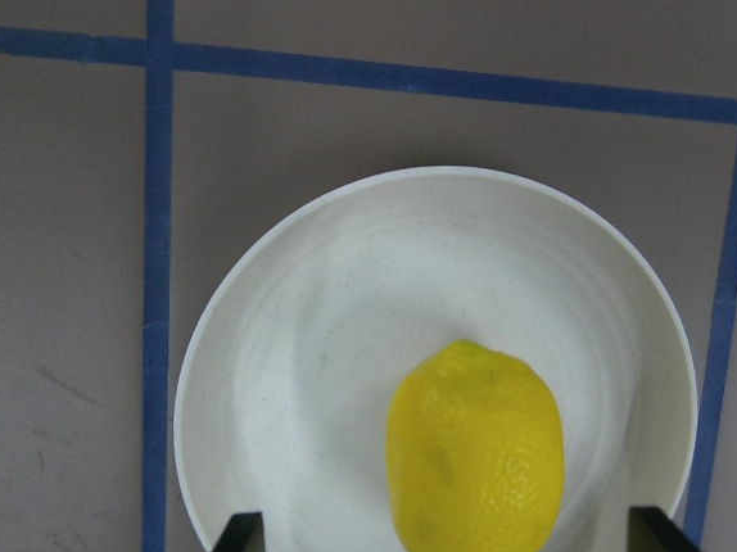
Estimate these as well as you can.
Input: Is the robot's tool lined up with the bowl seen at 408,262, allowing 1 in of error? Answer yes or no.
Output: No
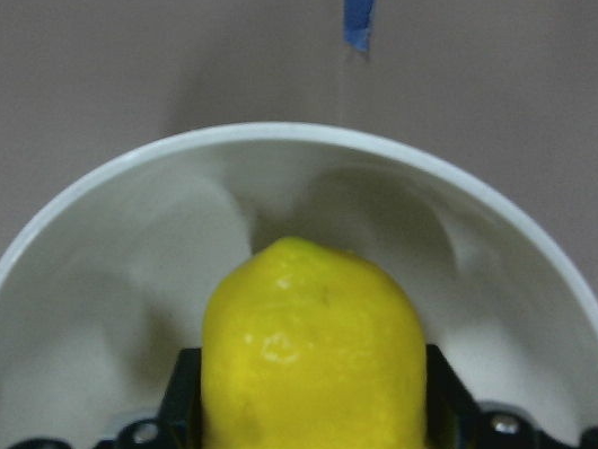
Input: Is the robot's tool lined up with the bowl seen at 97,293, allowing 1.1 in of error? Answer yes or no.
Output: No
